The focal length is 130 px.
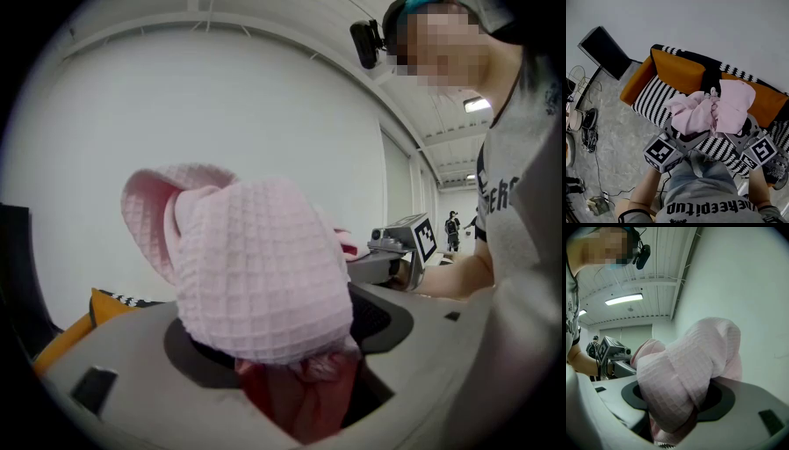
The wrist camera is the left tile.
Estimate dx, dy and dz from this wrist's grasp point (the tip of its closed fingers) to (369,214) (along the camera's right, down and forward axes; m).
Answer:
(0.717, -0.138, 0.901)

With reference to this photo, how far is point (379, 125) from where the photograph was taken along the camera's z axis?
1.29 metres

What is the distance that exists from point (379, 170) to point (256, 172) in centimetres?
120.0

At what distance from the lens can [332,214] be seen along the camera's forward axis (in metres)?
0.83

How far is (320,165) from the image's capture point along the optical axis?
0.80m

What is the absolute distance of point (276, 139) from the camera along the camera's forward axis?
68.0 cm

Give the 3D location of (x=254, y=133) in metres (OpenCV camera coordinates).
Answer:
(-0.164, -0.488, 0.630)

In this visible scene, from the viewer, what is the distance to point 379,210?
108.1 cm

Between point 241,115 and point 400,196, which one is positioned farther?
point 400,196

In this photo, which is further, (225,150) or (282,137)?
(282,137)

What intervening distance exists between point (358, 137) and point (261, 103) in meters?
0.87

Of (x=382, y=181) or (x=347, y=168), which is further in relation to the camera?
(x=382, y=181)

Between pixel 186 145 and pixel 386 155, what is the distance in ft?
6.73

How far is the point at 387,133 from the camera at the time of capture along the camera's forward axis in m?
1.40

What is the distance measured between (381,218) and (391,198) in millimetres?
594

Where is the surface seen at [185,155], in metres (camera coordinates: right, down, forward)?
(-0.477, -0.330, 0.506)

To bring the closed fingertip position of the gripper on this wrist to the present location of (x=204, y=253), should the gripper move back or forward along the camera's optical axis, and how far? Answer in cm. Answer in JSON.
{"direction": "back", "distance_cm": 6.2}

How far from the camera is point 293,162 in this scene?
0.72 metres

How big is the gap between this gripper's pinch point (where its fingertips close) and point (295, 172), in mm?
708

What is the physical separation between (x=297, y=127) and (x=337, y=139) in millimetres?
346

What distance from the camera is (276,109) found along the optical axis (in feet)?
2.21

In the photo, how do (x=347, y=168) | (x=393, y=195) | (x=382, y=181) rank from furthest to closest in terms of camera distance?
(x=393, y=195)
(x=382, y=181)
(x=347, y=168)

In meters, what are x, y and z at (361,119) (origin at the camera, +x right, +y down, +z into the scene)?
(0.762, -1.042, 1.004)

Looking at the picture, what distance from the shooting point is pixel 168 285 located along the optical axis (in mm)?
477

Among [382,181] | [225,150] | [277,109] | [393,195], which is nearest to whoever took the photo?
[225,150]

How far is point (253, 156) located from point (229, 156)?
12.0 cm

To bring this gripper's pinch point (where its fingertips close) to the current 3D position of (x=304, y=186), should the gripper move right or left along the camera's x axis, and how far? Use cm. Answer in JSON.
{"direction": "right", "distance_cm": 11.2}
